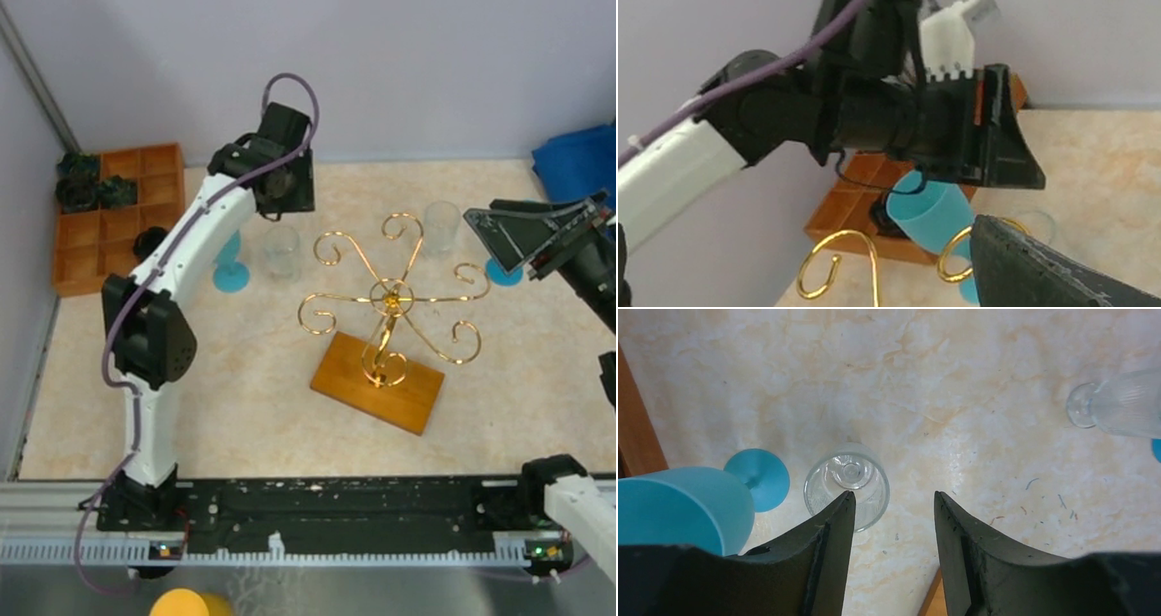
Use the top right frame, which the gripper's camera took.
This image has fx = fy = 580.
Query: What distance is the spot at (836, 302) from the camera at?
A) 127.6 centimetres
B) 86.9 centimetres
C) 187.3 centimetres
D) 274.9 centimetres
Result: B
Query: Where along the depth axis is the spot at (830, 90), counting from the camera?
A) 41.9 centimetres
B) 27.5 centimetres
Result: A
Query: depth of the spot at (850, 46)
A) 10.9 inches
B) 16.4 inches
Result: B
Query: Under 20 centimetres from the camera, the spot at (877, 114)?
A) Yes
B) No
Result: B
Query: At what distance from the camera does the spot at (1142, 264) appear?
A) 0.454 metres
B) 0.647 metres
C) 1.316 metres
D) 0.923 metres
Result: B
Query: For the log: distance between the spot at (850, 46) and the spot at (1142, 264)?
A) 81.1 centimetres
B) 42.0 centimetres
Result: B
